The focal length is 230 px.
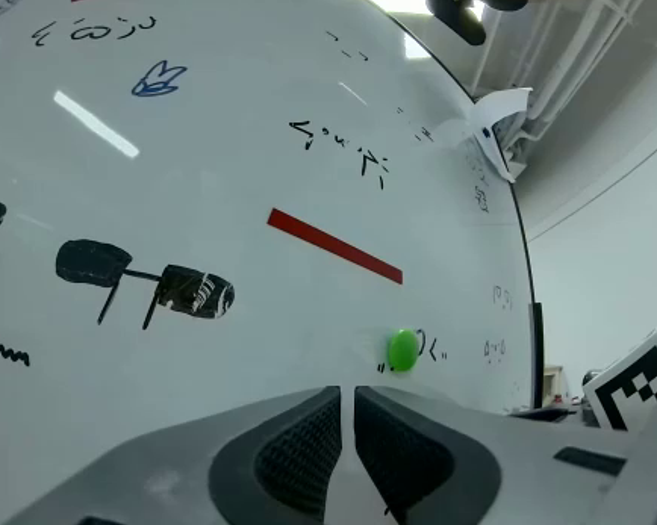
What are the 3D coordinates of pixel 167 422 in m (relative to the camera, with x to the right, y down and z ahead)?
(-0.069, 0.066, 0.072)

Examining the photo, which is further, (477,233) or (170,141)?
(477,233)

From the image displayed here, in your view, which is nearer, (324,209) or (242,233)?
(242,233)

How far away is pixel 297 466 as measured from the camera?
66 millimetres

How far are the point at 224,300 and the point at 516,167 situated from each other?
3.152m

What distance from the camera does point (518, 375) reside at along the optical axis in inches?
11.35

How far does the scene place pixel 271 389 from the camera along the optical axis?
100mm

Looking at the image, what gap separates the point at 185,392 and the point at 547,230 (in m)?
3.156

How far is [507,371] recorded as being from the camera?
259 millimetres

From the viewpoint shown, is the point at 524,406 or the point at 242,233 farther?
the point at 524,406

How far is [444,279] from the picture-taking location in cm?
19.9

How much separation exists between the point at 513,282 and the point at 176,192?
0.475m

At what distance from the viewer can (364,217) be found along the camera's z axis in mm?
159

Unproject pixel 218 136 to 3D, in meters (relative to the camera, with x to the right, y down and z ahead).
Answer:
(-0.061, -0.070, 0.114)

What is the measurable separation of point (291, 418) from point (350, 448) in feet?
0.263

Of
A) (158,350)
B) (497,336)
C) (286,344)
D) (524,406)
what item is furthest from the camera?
(524,406)

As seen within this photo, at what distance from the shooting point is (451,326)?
0.630 feet

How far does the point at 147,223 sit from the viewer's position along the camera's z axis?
0.287 feet

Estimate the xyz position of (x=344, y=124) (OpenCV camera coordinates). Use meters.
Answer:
(0.012, -0.113, 0.172)

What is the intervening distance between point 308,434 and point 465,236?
0.861 feet

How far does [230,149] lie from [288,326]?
0.332 ft

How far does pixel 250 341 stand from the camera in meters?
0.101

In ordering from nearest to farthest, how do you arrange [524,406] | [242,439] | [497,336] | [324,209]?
[242,439], [324,209], [497,336], [524,406]
